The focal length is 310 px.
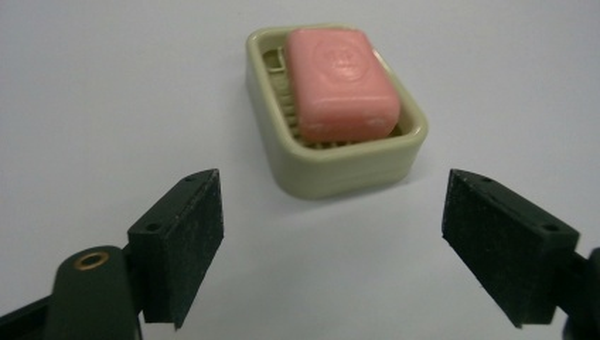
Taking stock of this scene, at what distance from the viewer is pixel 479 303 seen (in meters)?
0.143

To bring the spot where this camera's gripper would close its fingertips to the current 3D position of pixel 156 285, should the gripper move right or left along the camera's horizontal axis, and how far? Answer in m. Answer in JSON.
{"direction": "left", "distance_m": 0.042}

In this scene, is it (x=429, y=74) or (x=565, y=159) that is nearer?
(x=565, y=159)

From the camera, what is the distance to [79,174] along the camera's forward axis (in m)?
0.167

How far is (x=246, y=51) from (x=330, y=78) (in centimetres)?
6.9

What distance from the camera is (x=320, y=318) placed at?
134 millimetres

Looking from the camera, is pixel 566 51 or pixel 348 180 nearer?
pixel 348 180

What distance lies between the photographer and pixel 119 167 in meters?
0.172

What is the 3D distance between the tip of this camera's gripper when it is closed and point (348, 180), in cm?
5.4

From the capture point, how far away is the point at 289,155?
0.153 meters

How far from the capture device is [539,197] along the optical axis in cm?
18.3

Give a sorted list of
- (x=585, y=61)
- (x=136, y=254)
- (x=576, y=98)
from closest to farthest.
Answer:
1. (x=136, y=254)
2. (x=576, y=98)
3. (x=585, y=61)

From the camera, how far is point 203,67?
23.2cm

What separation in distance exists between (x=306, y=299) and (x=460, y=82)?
0.689 feet

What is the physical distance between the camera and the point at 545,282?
0.068m

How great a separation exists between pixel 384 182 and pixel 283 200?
0.059 meters

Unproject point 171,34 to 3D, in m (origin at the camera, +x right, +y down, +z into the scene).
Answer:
(-0.107, -0.113, 0.255)

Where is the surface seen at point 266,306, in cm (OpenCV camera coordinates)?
(-1.5, 6.0, 13.6)

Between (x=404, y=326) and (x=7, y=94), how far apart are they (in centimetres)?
27.3

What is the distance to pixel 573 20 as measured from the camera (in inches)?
12.88

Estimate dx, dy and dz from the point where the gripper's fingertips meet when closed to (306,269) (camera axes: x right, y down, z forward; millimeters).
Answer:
(-7, 40, 33)

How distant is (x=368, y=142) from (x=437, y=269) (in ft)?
0.236

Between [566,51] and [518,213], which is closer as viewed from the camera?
[518,213]

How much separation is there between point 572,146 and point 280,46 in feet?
0.706

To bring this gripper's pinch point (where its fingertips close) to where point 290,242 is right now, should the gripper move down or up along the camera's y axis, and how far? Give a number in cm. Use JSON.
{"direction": "down", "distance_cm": 2.9}

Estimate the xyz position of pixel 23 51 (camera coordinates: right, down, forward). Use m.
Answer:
(-0.206, -0.088, 0.227)

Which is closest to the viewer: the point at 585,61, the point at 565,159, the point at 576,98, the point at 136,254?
the point at 136,254
